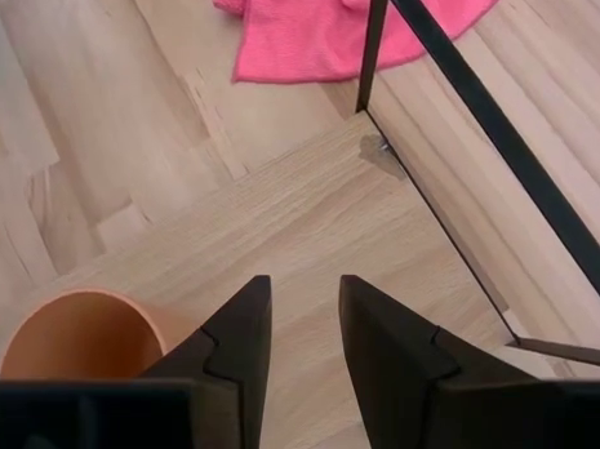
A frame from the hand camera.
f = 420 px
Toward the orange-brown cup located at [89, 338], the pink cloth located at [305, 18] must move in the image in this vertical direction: down.
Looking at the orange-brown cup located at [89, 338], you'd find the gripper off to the right in this shot.
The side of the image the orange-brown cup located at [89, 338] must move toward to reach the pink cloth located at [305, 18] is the right.
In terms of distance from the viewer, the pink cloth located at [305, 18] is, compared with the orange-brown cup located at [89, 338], farther.
